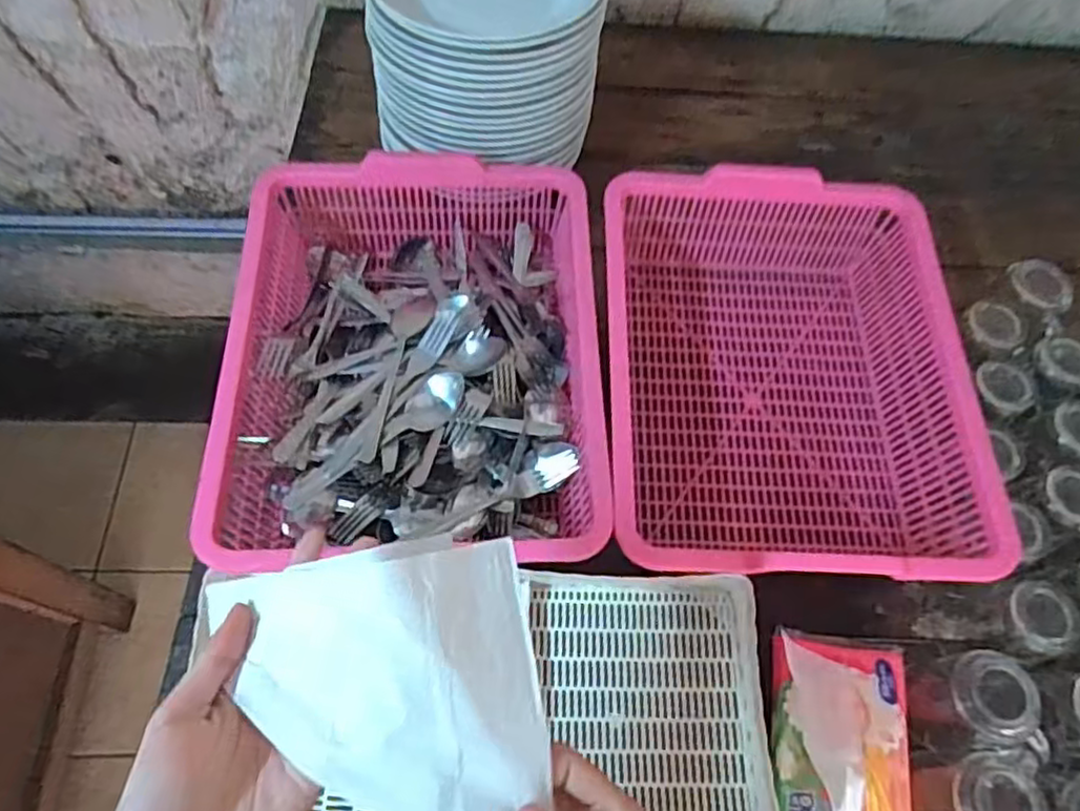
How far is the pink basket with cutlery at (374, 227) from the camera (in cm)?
66.1
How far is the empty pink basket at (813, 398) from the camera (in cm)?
67.1
